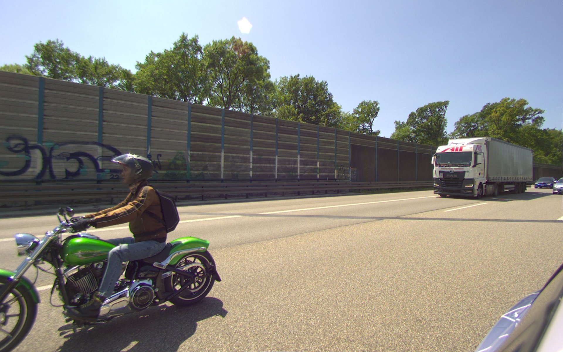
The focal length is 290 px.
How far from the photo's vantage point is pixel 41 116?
11.4 m

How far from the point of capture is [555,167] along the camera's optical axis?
76.4 m

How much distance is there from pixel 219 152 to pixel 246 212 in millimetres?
6225

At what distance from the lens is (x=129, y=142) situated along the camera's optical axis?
13456 mm

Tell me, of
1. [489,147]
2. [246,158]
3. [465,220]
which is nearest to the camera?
[465,220]

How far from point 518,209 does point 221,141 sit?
14658mm

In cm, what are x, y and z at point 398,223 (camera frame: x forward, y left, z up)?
(896, -371, -149)

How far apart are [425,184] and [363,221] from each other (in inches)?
942

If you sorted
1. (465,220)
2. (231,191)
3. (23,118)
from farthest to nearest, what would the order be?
(231,191) → (23,118) → (465,220)

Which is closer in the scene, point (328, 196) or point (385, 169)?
point (328, 196)

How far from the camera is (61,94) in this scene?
11848mm

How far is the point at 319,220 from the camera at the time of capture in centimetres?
939

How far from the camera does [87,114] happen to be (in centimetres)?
1243

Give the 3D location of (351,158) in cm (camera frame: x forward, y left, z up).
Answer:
(2420, -610, 115)

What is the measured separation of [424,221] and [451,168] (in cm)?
1180

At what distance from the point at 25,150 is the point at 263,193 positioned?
1148cm

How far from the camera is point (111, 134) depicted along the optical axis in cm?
1300

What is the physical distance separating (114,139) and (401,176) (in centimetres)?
2562

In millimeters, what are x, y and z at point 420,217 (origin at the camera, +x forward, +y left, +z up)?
(10275, -5051, -1518)

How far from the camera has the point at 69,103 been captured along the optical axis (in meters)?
12.0

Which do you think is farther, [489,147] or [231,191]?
[489,147]

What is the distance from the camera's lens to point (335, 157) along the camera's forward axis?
22852 mm

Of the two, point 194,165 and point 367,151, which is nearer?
point 194,165
